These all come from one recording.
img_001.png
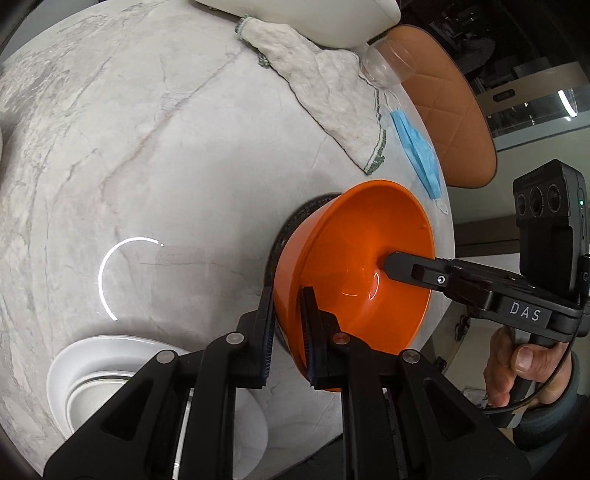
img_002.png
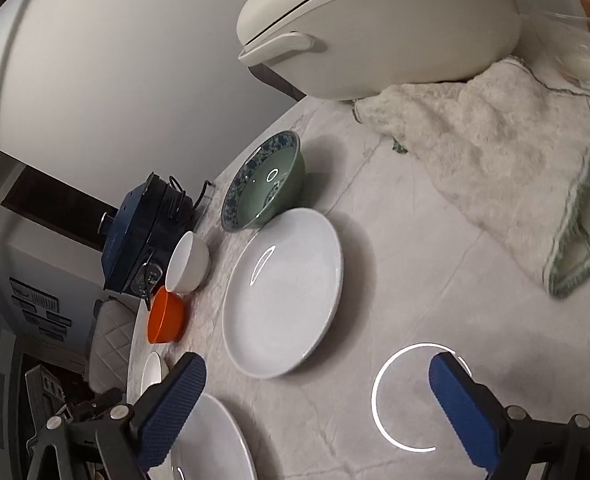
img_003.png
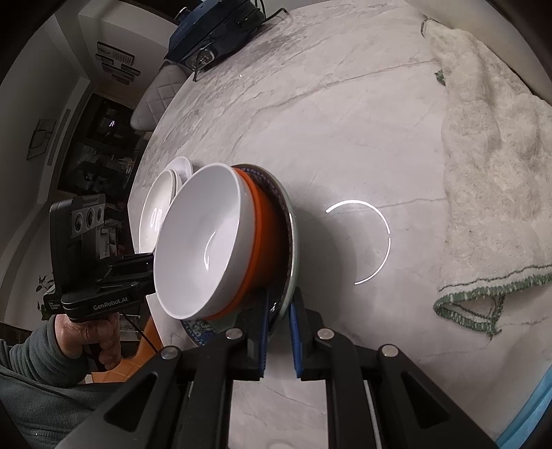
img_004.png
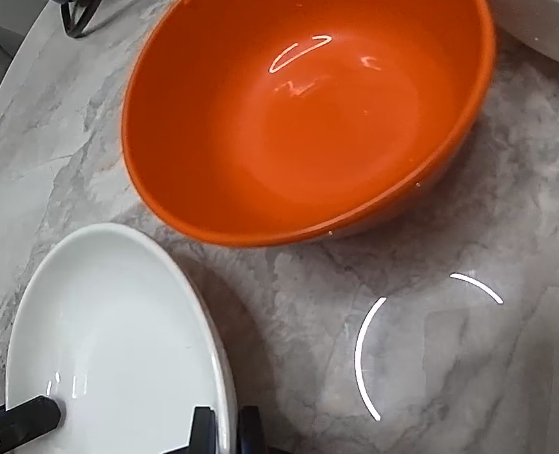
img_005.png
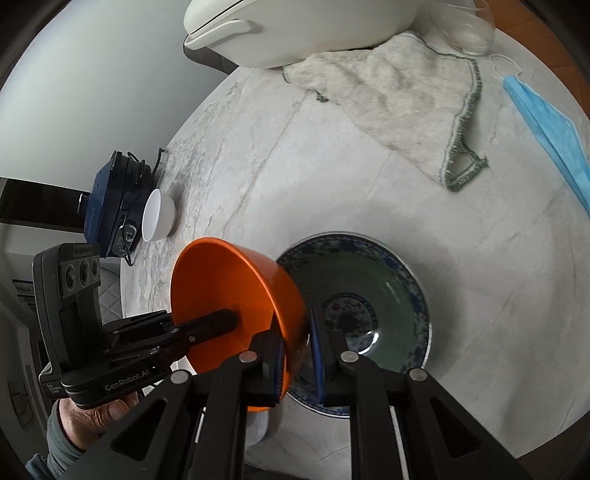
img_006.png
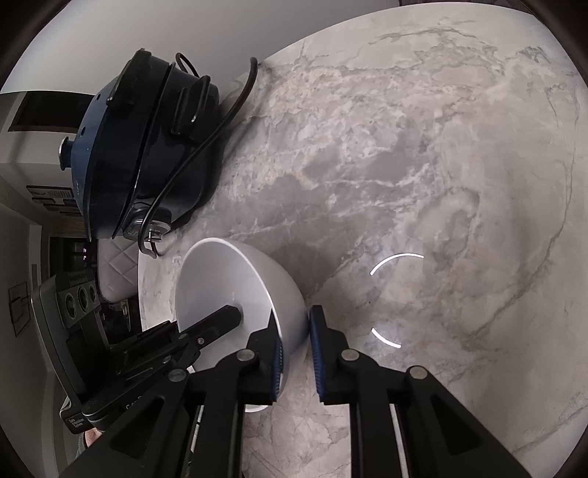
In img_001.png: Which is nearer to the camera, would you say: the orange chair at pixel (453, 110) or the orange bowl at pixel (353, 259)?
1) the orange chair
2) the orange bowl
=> 2)
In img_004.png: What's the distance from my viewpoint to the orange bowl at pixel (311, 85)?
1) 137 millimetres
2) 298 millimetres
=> 1)
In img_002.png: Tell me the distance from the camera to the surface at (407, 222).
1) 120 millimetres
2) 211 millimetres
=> 2)
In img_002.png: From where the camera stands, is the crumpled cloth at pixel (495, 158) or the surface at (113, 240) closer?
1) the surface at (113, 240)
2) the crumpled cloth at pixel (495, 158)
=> 2)
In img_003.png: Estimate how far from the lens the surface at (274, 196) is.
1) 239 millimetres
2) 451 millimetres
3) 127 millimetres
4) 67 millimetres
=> 3)
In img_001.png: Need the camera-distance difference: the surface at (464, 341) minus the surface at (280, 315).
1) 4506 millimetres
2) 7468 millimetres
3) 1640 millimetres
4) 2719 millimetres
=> 3)
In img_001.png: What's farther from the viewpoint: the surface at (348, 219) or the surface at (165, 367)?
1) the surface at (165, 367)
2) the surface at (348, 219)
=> 2)
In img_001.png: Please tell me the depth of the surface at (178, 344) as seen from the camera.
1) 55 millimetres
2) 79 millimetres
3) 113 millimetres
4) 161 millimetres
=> 4)
